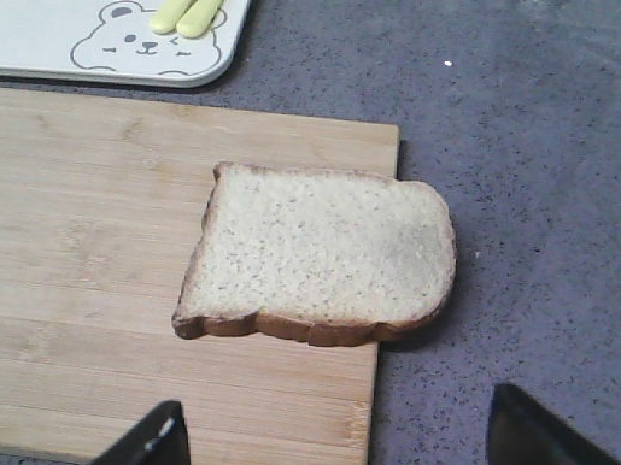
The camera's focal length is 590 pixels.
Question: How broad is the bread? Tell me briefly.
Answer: Around 13.7 cm, I'd say.

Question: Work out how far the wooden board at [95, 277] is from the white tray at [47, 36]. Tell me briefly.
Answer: Straight line: 26.0 cm.

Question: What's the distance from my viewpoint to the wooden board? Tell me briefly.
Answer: Somewhere near 32.4 cm.

